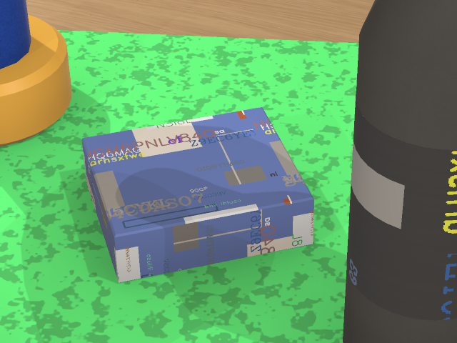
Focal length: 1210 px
lens-to-box distance: 52.0 cm
width of the box in scene: 9.2 cm
